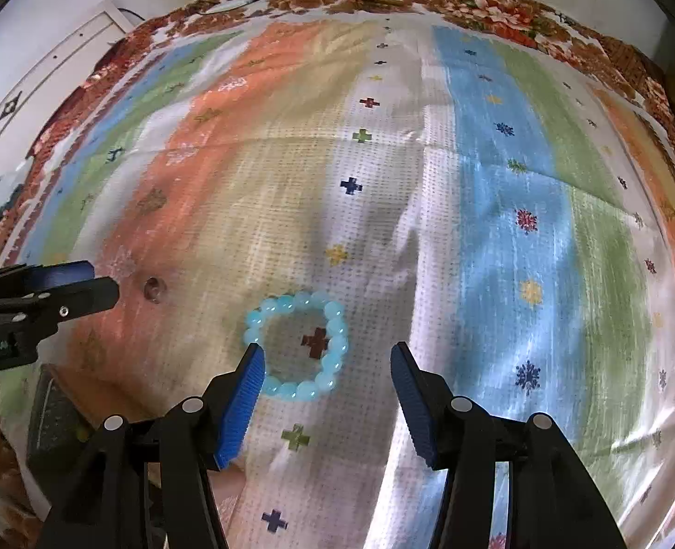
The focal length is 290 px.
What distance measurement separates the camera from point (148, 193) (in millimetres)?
237

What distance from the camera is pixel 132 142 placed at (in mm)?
284

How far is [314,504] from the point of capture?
0.395ft

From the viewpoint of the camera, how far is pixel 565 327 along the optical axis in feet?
0.508

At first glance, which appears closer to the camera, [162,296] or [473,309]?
[473,309]

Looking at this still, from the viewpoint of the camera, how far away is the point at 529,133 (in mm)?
227

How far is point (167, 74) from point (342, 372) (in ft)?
1.941

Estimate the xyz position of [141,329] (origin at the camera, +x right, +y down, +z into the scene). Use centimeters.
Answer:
(-15.0, 4.1, 17.9)

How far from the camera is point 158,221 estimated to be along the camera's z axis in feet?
0.719

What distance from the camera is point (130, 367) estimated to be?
16.8cm

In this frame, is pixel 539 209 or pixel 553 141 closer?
pixel 539 209

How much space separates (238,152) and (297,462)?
10.05 inches

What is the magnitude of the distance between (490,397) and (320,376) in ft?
0.341

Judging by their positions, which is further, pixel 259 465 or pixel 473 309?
pixel 473 309

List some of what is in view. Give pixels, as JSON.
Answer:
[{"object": "light blue bead bracelet", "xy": [297, 345]}]

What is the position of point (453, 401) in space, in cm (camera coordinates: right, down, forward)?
(3.5, 3.8, 7.5)

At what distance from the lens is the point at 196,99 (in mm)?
301

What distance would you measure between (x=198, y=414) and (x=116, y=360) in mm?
173
